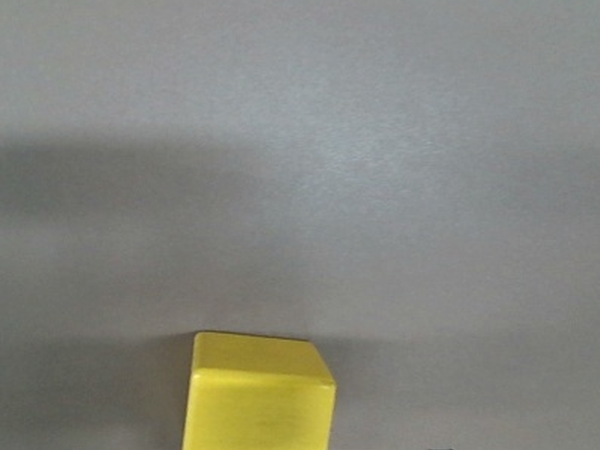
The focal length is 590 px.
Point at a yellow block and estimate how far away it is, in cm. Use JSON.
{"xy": [257, 423], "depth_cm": 20.0}
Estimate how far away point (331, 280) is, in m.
0.246
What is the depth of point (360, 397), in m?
0.256
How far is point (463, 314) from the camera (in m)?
0.257
